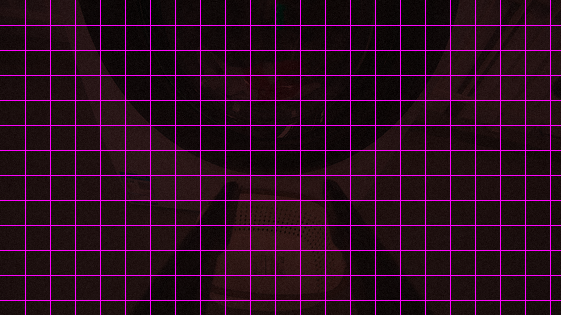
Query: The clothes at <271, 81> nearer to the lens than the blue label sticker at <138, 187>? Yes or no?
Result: Yes.
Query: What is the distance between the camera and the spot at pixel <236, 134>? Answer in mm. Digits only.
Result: 390
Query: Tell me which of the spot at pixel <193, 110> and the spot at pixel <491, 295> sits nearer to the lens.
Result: spot at pixel <193, 110>
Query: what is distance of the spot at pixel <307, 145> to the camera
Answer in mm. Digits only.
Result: 394
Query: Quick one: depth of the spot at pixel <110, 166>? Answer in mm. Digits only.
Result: 571
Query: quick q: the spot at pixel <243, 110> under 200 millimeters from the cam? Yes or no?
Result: No.
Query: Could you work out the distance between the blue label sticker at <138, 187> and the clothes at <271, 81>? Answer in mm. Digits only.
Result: 374
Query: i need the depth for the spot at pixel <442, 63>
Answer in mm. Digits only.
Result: 308
